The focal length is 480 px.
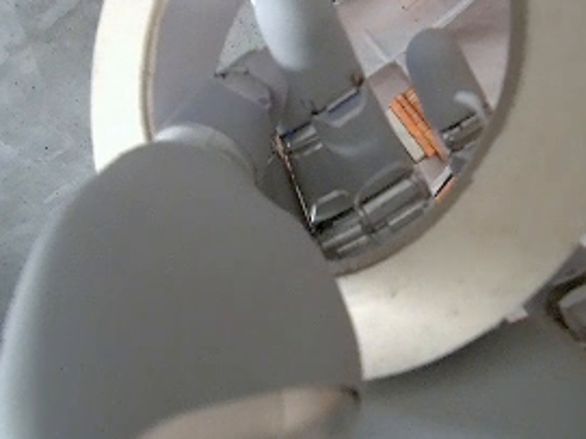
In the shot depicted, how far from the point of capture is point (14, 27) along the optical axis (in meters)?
0.849

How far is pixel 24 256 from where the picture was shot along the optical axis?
1249 millimetres

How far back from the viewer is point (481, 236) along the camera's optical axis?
7.4 centimetres

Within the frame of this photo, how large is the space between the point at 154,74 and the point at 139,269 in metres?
0.074

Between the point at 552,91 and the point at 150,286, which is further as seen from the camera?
the point at 552,91

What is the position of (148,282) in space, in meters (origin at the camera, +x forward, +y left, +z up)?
(0.050, 0.015, -0.006)

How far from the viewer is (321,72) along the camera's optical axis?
12.7 cm

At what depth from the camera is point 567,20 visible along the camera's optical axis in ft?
0.233

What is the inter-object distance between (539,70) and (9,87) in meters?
1.047

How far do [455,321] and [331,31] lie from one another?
0.268 feet

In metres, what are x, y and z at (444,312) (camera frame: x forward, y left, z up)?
(0.076, -0.024, -0.014)

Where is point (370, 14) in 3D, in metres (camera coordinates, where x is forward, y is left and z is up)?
(0.796, -0.128, 0.309)

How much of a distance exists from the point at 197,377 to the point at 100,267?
1.5cm

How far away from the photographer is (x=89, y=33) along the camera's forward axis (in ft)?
2.949

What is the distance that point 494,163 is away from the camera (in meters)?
0.074

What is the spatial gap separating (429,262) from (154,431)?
50 mm

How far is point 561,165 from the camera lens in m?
0.071

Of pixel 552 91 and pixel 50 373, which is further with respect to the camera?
pixel 552 91

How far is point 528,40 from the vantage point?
0.242 feet

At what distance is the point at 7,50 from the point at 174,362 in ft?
3.322
